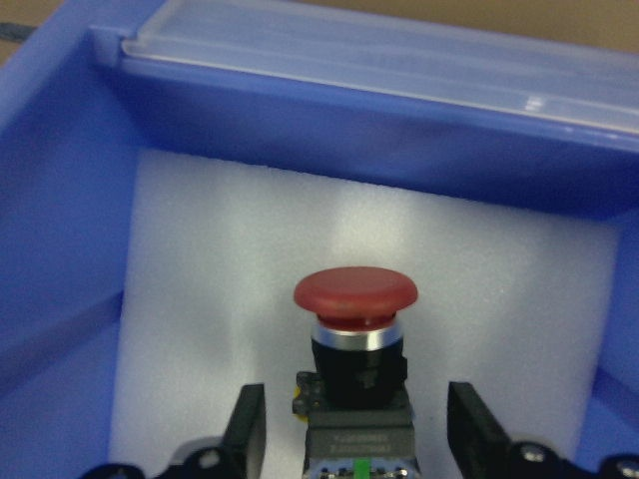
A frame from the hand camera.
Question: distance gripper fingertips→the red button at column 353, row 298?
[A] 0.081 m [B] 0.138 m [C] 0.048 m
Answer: C

